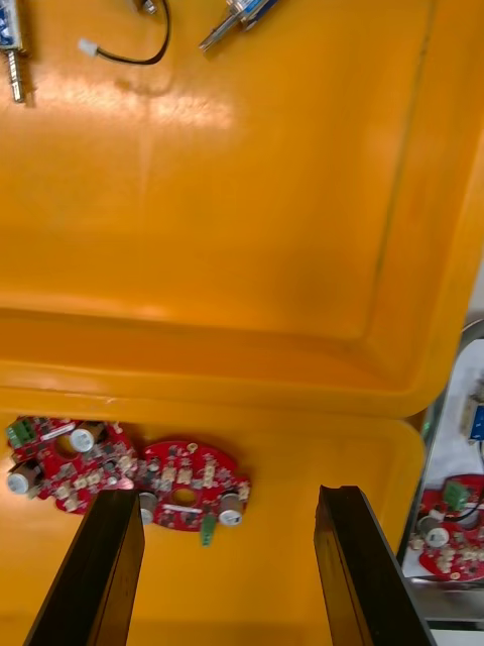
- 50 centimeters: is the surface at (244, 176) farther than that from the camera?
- No.
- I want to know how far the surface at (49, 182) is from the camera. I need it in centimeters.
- 23.2 centimeters from the camera.
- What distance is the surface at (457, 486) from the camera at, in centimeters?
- It's about 29.7 centimeters away.
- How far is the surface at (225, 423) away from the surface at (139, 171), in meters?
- roughly 0.152 meters
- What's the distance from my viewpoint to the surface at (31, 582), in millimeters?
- It's about 315 millimeters away.
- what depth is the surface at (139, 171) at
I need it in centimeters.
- That's 23.2 centimeters.
